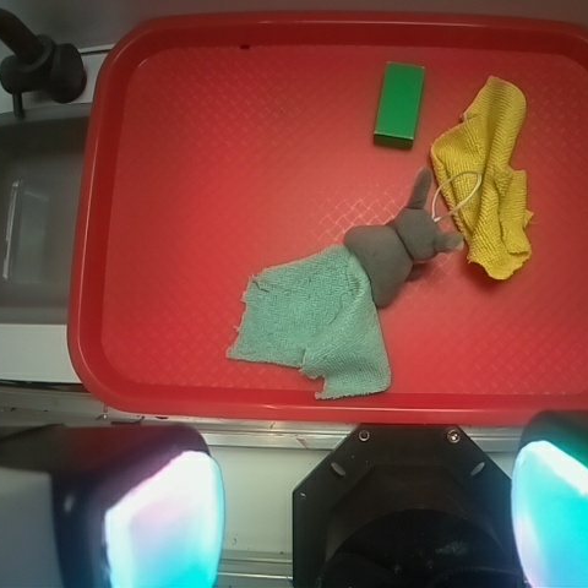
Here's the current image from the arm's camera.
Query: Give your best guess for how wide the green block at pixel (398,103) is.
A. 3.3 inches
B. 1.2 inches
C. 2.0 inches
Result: B
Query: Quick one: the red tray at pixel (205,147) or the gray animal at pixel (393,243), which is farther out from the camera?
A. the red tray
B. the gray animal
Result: A
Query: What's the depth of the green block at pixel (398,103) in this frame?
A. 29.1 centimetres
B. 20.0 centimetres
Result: A
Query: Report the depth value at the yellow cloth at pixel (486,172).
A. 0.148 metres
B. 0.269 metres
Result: B
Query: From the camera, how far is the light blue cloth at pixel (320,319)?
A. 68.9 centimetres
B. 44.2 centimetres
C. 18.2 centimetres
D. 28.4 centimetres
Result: D
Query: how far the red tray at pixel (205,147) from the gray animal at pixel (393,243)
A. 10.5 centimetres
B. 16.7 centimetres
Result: B
